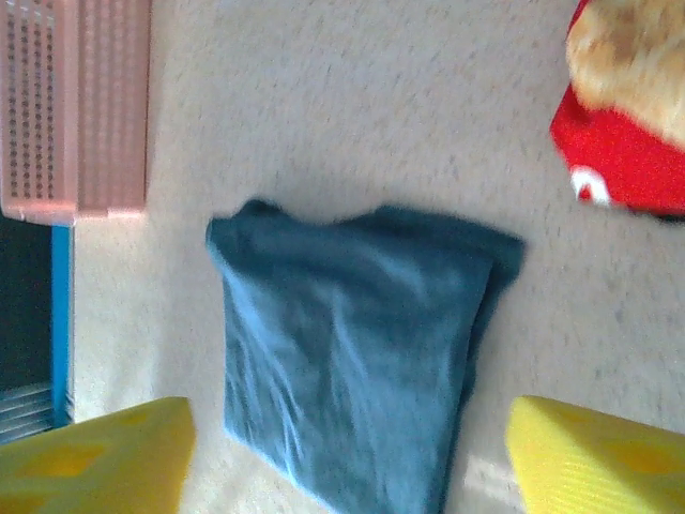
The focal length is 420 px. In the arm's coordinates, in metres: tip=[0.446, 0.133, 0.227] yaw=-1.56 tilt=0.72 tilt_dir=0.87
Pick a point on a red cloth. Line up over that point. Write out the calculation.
Red cloth: pixel (622, 166)
Going straight down, the gripper lands at: (532, 310)
Gap right in the image: about 0.050 m
Gap up in the image: about 0.074 m
Image right, in the arm's axes = (cos(yaw), sin(yaw)) = (cos(-1.56), sin(-1.56)) = (0.011, -1.000)
Image up, in the arm's axes = (-sin(yaw), cos(yaw)) = (1.000, 0.011)
Move = gap right * image right + gap up * image up = 0.050 * (0.011, -1.000) + 0.074 * (1.000, 0.011) = (0.075, -0.049) m
Goal = tip + move = (0.446, 0.133) + (0.075, -0.049) = (0.521, 0.084) m
Length of the move = sqrt(0.075^2 + (-0.049)^2) = 0.090 m
Already lined up (within 0.02 m)? 0.090 >= 0.02, so no
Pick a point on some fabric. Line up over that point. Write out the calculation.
Fabric: pixel (358, 316)
Going straight down, the gripper lands at: (532, 310)
Gap right in the image: about -0.105 m
Gap up in the image: about -0.006 m
Image right, in the arm's axes = (cos(yaw), sin(yaw)) = (cos(-1.56), sin(-1.56)) = (0.011, -1.000)
Image up, in the arm's axes = (-sin(yaw), cos(yaw)) = (1.000, 0.011)
Move = gap right * image right + gap up * image up = -0.105 * (0.011, -1.000) + (-0.006) * (1.000, 0.011) = (-0.007, 0.105) m
Goal = tip + move = (0.446, 0.133) + (-0.007, 0.105) = (0.439, 0.238) m
Length of the move = sqrt((-0.007)^2 + 0.105^2) = 0.105 m
Already lined up (within 0.02 m)? 0.105 >= 0.02, so no
